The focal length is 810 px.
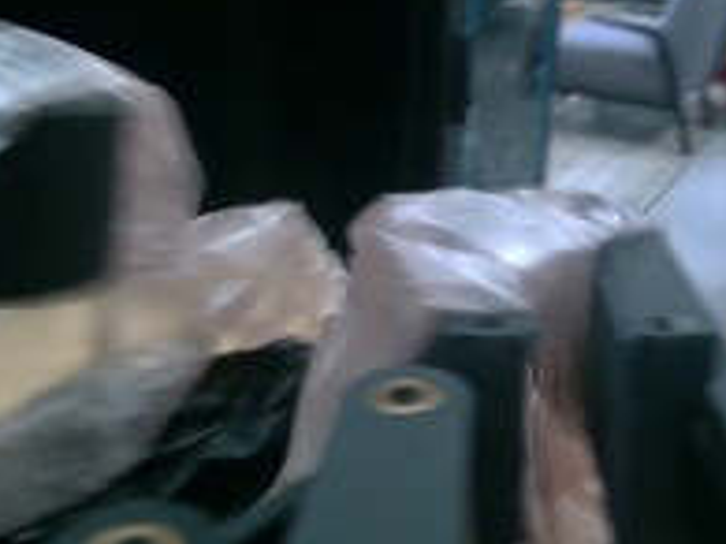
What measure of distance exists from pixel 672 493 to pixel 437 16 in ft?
4.706

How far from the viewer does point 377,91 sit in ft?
4.919

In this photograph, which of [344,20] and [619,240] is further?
[344,20]

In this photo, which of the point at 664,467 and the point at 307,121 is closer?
the point at 664,467

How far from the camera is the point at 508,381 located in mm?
82

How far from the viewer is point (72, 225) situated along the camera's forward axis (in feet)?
0.324

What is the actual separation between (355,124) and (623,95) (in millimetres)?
1954

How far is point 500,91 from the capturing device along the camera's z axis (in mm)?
1778

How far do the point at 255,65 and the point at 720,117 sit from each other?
105.80 inches

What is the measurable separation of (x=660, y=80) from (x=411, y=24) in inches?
77.90

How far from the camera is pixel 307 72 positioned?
61.43 inches

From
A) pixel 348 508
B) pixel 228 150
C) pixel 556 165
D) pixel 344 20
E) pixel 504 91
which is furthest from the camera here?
pixel 556 165

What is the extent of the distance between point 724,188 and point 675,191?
0.640ft

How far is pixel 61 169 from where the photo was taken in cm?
9.5

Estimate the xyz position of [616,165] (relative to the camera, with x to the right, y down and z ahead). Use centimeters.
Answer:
(94.4, -39.4, 290.3)

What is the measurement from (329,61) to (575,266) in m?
1.489

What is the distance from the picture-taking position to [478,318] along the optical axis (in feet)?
0.278

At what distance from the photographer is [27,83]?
94 millimetres

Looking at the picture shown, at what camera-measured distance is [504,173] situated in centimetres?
194.3

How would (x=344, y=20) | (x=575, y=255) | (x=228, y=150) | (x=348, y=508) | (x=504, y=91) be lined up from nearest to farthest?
(x=348, y=508)
(x=575, y=255)
(x=344, y=20)
(x=228, y=150)
(x=504, y=91)

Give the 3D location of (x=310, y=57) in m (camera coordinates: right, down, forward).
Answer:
(-0.095, -0.408, 1.545)

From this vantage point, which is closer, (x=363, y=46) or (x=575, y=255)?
(x=575, y=255)

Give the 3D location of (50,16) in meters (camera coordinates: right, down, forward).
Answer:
(-0.490, -0.408, 1.340)
